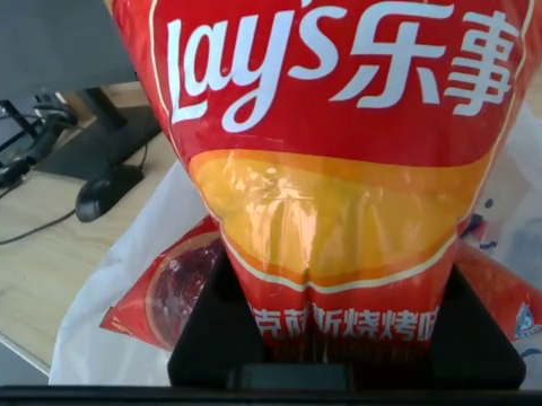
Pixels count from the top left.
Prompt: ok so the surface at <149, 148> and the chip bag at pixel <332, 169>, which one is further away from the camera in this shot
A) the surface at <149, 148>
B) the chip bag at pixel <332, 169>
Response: A

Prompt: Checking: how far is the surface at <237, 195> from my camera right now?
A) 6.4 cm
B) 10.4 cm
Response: A

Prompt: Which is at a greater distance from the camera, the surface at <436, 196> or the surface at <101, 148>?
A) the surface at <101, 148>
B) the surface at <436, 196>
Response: A

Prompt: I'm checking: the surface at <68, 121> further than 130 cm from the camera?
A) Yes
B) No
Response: B

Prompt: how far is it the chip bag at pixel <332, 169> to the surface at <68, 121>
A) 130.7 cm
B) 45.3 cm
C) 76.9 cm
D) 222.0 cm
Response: C

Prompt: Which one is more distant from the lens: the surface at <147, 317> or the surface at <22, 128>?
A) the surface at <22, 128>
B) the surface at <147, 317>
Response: A

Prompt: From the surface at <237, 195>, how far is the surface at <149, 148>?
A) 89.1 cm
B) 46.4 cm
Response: B

